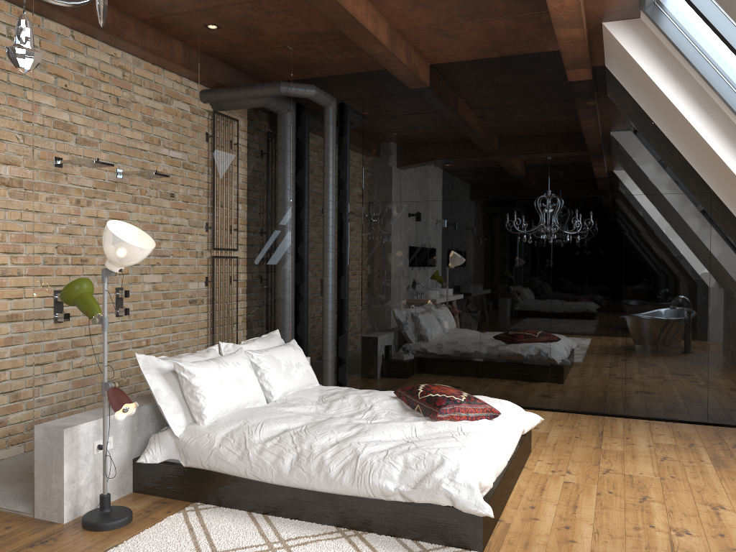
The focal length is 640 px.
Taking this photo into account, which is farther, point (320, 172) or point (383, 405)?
point (320, 172)

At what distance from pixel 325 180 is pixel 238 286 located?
6.07 feet

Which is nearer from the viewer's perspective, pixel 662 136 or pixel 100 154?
pixel 100 154

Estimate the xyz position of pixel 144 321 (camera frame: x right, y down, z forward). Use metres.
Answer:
(-1.46, 0.30, 4.14)

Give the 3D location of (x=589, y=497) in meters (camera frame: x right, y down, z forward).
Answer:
(1.30, 1.30, 3.76)

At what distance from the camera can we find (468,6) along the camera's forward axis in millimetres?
4930

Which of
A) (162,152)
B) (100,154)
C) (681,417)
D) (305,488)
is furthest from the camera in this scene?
(681,417)

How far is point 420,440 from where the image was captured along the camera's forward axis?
3.47 m

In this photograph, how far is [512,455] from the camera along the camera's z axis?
3.90 metres

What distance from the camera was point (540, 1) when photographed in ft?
15.8

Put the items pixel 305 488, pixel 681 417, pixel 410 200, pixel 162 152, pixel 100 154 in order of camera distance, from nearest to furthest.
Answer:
pixel 305 488 < pixel 100 154 < pixel 162 152 < pixel 681 417 < pixel 410 200

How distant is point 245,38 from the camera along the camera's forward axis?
5209 millimetres

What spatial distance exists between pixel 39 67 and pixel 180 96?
1.18 meters

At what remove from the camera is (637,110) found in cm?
568

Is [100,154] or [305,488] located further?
[100,154]

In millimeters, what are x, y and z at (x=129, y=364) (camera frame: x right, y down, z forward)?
(-1506, 556, 4028)

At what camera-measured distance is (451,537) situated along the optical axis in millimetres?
3064

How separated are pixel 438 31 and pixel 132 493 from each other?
14.0 ft

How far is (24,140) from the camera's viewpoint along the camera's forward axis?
14.8ft

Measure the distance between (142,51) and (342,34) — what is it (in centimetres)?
203

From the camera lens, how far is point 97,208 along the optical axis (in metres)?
3.76

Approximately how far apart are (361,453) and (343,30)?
320 cm

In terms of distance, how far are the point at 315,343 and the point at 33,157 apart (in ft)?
13.0
